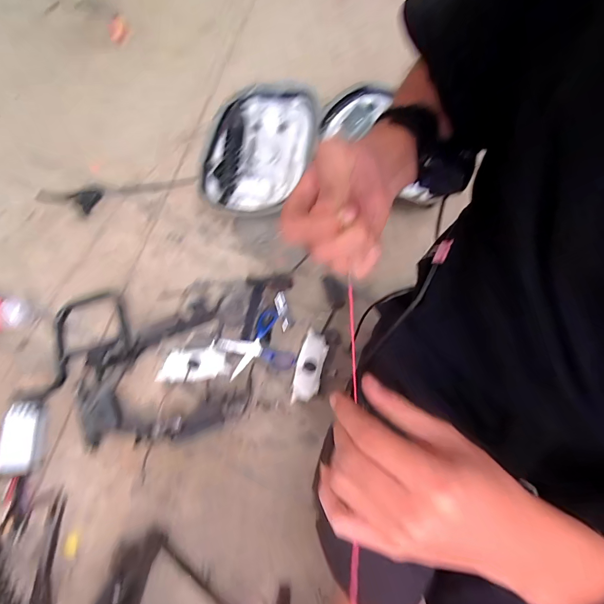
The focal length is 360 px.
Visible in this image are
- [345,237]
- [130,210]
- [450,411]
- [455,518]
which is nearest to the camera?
[455,518]

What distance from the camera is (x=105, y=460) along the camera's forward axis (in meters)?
0.72

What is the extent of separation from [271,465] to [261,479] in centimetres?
3.2

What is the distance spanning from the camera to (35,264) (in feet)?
2.67

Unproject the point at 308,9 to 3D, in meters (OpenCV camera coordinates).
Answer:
(0.018, -0.803, 0.980)

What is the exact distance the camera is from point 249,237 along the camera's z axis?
2.721ft

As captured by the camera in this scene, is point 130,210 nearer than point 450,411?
No

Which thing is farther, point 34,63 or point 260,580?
point 34,63

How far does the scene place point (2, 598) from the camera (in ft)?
1.99

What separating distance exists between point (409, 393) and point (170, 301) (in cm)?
57.8

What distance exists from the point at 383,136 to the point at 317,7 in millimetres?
955

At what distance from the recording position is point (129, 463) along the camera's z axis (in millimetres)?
719

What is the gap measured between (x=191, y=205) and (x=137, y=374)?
0.40 metres

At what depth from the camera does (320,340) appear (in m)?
0.76

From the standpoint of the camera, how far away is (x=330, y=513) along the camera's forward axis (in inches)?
9.18

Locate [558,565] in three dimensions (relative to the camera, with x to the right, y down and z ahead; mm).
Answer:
(142, 146, 203)

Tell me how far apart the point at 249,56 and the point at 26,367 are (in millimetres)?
922

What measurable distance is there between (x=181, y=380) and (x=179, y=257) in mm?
287

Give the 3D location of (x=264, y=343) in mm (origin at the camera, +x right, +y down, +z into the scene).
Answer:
(-80, 88, 763)

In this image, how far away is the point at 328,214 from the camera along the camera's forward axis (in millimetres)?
229

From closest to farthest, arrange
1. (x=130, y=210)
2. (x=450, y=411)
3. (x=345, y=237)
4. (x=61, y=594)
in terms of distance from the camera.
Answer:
(x=345, y=237) → (x=450, y=411) → (x=61, y=594) → (x=130, y=210)

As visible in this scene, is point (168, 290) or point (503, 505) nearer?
point (503, 505)

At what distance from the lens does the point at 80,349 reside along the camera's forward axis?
0.76 meters
